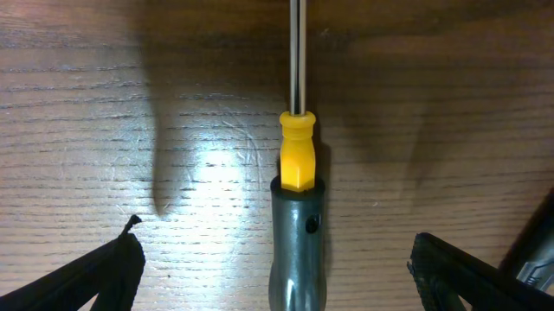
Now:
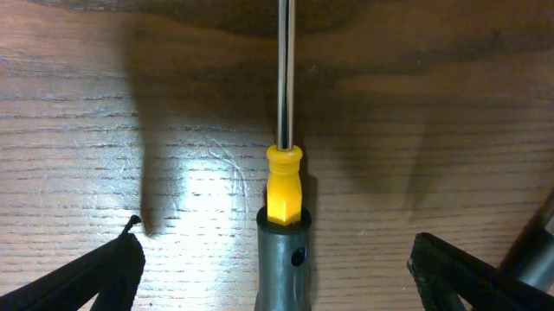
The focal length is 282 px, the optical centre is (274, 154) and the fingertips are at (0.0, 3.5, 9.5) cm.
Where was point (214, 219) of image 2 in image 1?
[228, 190]
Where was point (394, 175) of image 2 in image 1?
[408, 144]
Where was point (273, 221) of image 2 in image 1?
[287, 188]
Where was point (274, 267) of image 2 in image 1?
[289, 234]
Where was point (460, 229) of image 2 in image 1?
[478, 199]
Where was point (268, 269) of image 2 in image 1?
[283, 236]
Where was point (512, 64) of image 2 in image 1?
[536, 21]
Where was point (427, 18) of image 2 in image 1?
out of view
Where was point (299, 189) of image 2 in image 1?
[313, 156]
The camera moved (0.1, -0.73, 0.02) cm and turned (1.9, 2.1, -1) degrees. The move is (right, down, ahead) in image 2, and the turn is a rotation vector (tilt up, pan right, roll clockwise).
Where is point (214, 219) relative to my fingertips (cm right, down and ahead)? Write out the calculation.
Match in image 1: (228, 190)
Lens distortion: small
Corrected for the turn = (228, 190) rotated by (-1.9, -2.1, 1) degrees = (216, 199)
Disparity in y = 199 - 219 = -20 px
Pixels from centre = 199 - 154 = 45 px
Depth = (focal length * move down - pixels from centre * move ahead) / disparity = (282 * (-0.73) - 45 * 0.02) / (-20) = (-205.86 - 0.9) / (-20) = -206.76 / (-20) = 10.3 cm
Right of the camera = (x - centre x) * depth / focal length = (214 - 274) * 10.3 / 282 = -2.2 cm
Down from the camera = (y - centre y) * depth / focal length = (219 - 154) * 10.3 / 282 = 2.4 cm
From the fingertips = (right, down, depth) - fingertips = (-2.2, 2.4, 10.3) - (0.0, 3.5, 9.5) = (-2.2, -1.1, 0.8) cm
If I closed now, would that point be between the fingertips? maybe
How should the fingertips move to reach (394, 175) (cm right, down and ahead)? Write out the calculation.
Match in image 1: (408, 144)
Lens distortion: small
Corrected for the turn = (408, 144) rotated by (-1.9, -2.1, 1) degrees = (396, 156)
Disparity in y = 156 - 175 = -19 px
Pixels from centre = 156 - 154 = 2 px
Depth = (focal length * move down - pixels from centre * move ahead) / disparity = (282 * (-0.73) - 2 * 0.02) / (-19) = (-205.86 - 0.04) / (-19) = -205.9 / (-19) = 10.8 cm
Right of the camera = (x - centre x) * depth / focal length = (394 - 274) * 10.8 / 282 = 4.6 cm
Down from the camera = (y - centre y) * depth / focal length = (175 - 154) * 10.8 / 282 = 0.8 cm
From the fingertips = (right, down, depth) - fingertips = (4.6, 0.8, 10.8) - (0.0, 3.5, 9.5) = (4.6, -2.7, 1.3) cm
If I closed now, would that point be between the fingertips? no
